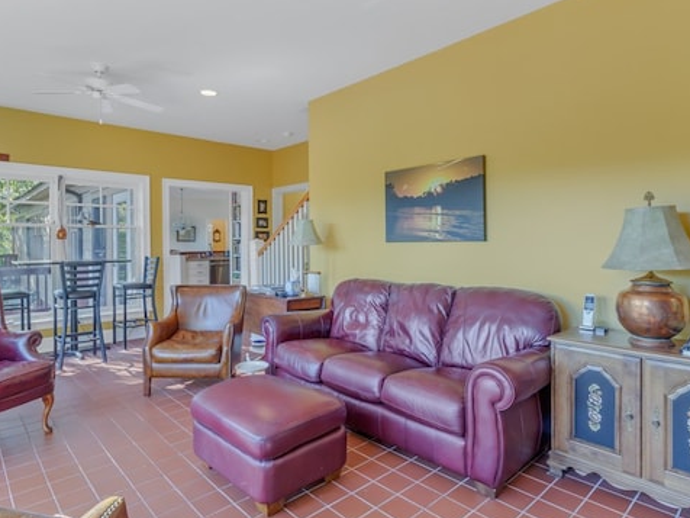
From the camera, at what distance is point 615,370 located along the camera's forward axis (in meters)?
2.31

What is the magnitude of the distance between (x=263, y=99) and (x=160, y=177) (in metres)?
2.18

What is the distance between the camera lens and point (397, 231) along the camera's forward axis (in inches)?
154

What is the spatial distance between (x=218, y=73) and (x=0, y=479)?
3.37 m

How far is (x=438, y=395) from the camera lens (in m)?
2.39

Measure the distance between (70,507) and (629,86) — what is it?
12.3ft

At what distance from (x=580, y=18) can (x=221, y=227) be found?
327 inches

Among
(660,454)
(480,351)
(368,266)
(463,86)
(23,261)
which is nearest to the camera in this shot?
(660,454)

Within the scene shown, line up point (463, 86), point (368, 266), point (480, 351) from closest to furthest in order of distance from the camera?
1. point (480, 351)
2. point (463, 86)
3. point (368, 266)

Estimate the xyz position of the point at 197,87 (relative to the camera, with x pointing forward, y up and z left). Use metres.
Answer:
(4.26, 1.69, 1.46)

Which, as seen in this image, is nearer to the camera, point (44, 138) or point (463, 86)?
point (463, 86)

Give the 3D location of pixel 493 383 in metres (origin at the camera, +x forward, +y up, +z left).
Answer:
(2.18, -0.60, -0.71)

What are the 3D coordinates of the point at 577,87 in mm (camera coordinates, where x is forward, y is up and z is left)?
(2861, 1082, -1461)

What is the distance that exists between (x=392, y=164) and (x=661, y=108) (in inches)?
77.2

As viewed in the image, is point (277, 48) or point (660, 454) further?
point (277, 48)

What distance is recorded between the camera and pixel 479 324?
2.94 metres

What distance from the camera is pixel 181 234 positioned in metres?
9.59

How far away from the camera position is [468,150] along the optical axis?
343cm

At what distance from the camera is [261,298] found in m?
4.73

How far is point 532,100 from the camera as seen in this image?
3065mm

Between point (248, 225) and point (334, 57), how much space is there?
3.72 meters

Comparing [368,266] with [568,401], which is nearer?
[568,401]

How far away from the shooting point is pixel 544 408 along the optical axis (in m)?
2.65
